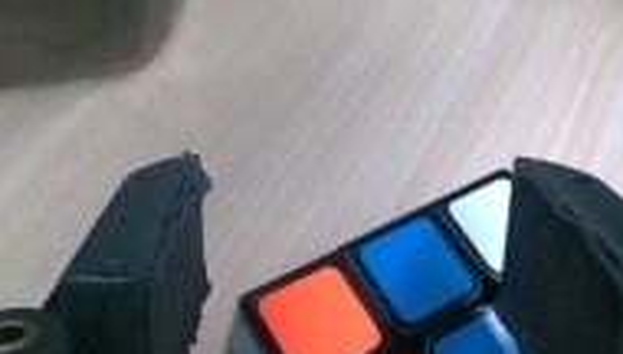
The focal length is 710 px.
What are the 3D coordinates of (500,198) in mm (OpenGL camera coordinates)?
(33, -4, -127)

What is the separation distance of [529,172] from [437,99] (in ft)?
0.413

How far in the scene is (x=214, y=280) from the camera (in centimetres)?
17.0

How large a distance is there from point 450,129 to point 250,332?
12.1cm

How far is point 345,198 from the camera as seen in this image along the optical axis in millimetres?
190

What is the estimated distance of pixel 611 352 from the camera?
74 mm

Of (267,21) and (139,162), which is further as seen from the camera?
(267,21)

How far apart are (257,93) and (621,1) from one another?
147mm

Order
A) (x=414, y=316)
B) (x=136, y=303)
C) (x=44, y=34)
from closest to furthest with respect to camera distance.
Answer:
(x=136, y=303)
(x=414, y=316)
(x=44, y=34)

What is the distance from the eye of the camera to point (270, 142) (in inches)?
7.65

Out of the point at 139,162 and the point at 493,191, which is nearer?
the point at 493,191

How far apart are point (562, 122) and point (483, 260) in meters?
0.118

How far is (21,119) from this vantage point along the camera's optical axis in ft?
0.593

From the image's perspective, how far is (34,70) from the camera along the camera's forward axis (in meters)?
0.182

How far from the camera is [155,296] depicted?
7.6 centimetres

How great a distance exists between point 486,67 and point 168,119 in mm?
103

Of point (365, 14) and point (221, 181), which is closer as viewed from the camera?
point (221, 181)

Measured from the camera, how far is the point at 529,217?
0.091m

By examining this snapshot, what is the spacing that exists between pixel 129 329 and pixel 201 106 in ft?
0.422

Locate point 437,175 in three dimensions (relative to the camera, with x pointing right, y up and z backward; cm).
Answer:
(3.5, 0.0, -20.1)

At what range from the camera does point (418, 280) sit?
4.49 inches

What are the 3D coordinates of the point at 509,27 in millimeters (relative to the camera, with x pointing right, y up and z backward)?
(67, 50, -241)

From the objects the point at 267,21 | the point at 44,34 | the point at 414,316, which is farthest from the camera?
the point at 267,21
